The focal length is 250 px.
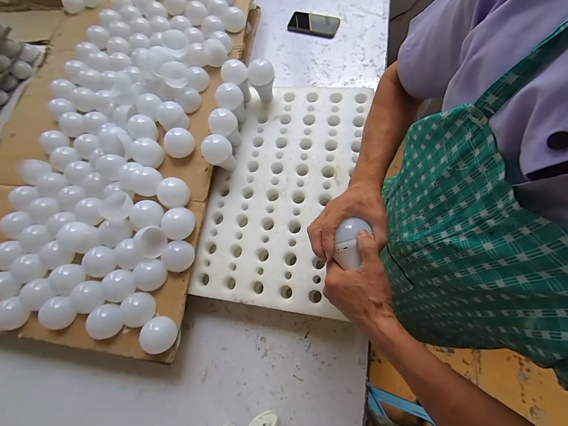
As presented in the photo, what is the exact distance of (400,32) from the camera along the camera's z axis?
1.165 meters

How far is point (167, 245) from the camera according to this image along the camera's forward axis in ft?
1.692

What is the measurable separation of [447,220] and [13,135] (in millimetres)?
1094

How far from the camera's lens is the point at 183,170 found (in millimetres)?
605

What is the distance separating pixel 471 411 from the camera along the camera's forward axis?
238mm

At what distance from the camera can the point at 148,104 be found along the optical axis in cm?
61.5

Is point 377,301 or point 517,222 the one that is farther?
point 377,301

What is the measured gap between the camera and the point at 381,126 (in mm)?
395

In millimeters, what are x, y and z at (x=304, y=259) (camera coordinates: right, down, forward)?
(44, 100, 526)

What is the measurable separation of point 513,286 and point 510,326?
0.061 m

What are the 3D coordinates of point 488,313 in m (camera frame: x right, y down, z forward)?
(0.219, 0.107, 0.264)

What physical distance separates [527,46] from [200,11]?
87.2 cm

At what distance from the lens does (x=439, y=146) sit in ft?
0.867

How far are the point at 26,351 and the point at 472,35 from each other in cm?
102.5

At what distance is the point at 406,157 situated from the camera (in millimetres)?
331

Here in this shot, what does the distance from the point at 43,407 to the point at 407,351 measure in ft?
2.692

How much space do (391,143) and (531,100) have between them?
22.0cm

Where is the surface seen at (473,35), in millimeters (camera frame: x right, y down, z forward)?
(171, -160, 223)

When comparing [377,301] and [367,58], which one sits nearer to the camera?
[377,301]

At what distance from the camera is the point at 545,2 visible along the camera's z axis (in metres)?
0.178

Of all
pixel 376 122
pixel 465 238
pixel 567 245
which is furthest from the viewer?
pixel 376 122

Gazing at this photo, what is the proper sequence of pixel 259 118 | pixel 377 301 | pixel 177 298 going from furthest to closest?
pixel 259 118, pixel 177 298, pixel 377 301

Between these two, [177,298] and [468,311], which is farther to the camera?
[177,298]
